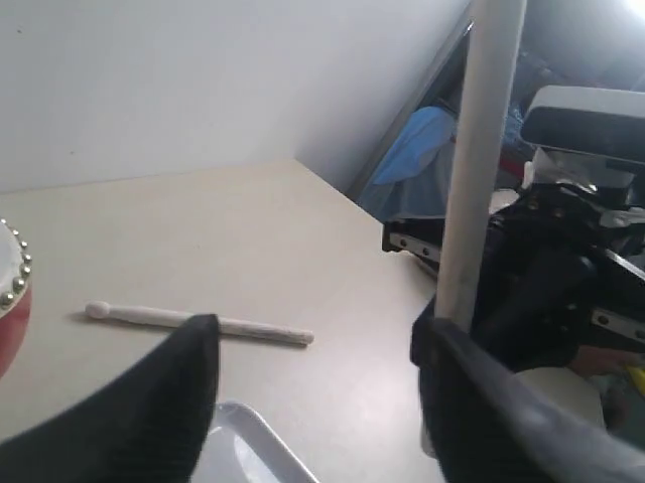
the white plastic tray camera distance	37.9 cm
